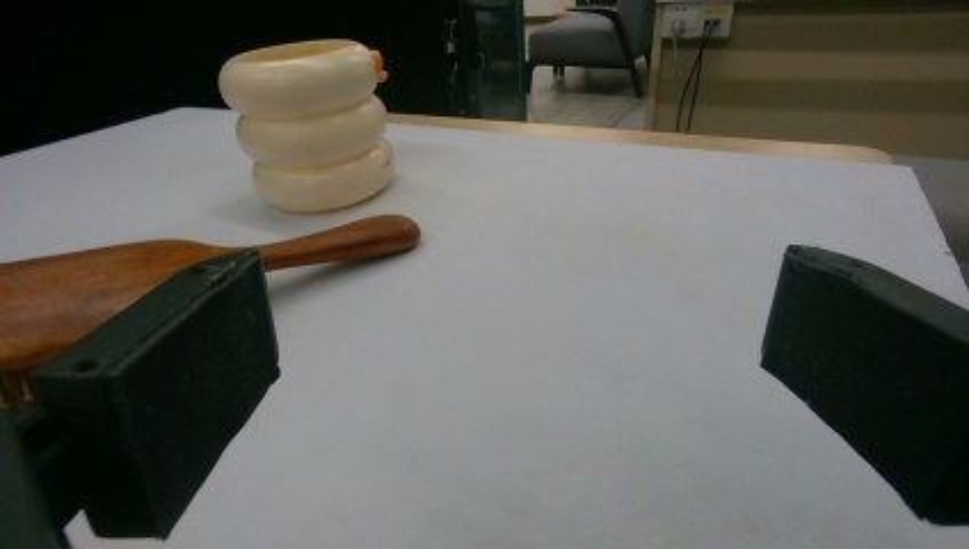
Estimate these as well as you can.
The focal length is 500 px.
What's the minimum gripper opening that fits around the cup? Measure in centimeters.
9.7

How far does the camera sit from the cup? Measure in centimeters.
31.4

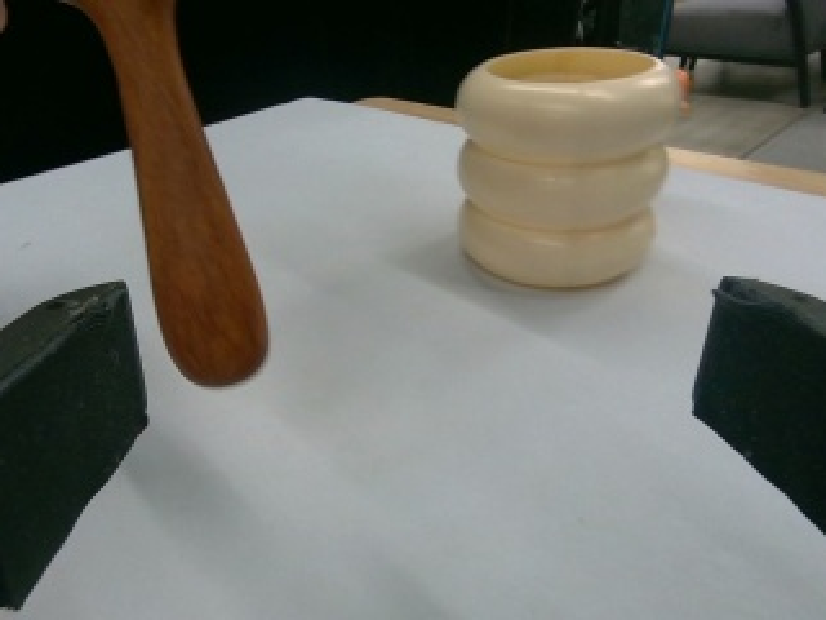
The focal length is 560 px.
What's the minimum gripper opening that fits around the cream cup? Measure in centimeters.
9.8

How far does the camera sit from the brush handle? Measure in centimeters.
14.8

